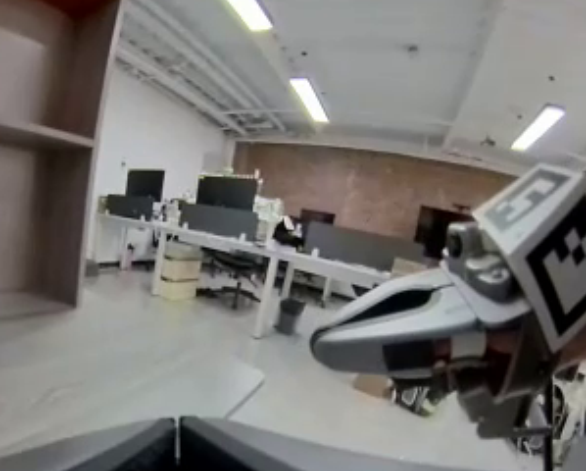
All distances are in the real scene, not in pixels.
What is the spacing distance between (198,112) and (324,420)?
540.4cm

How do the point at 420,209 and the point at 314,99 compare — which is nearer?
the point at 314,99

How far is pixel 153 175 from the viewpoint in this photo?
10.737ft

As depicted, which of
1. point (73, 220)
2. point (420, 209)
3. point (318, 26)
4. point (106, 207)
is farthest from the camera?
point (420, 209)

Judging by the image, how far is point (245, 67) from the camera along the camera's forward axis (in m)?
3.948

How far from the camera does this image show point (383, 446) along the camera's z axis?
1454 millimetres

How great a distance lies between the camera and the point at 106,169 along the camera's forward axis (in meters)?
3.552

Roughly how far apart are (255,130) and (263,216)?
12.822ft

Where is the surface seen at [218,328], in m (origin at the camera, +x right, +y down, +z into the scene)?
(-0.639, 0.850, 2.559)

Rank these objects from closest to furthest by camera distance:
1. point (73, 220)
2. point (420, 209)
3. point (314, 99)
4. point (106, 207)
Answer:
point (73, 220) < point (106, 207) < point (314, 99) < point (420, 209)

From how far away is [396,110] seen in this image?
4639mm

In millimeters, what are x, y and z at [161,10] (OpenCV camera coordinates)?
(-1085, -2350, 2486)

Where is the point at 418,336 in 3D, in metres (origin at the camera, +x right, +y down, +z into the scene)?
(0.072, 0.053, 0.167)

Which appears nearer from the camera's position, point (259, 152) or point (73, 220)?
point (73, 220)

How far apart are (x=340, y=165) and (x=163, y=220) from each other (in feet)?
11.762

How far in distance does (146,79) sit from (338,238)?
3.767 m

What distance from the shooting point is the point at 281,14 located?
2786 millimetres

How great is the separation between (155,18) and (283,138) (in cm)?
357.4

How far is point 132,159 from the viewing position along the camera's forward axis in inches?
156.44

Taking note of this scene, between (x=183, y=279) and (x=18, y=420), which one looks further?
(x=183, y=279)

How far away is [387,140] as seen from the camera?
548.4cm

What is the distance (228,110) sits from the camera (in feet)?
17.253

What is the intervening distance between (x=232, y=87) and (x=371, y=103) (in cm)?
207.1
